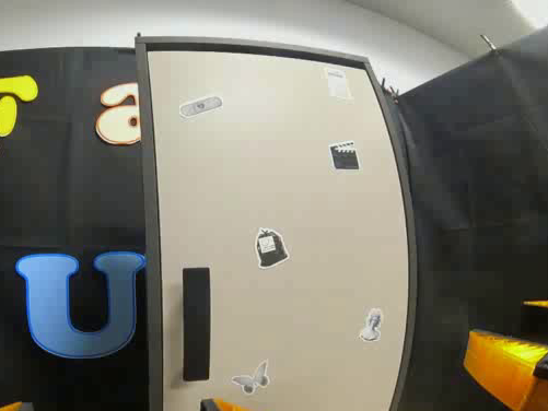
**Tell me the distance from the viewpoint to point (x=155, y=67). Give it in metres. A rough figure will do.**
about 0.44 m

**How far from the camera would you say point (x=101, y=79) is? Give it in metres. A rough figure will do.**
about 0.90 m

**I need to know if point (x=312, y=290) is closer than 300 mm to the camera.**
no

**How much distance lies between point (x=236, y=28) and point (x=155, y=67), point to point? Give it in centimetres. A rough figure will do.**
about 92 cm

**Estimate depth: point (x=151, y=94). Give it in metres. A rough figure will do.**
about 0.43 m

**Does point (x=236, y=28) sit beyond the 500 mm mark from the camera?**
yes

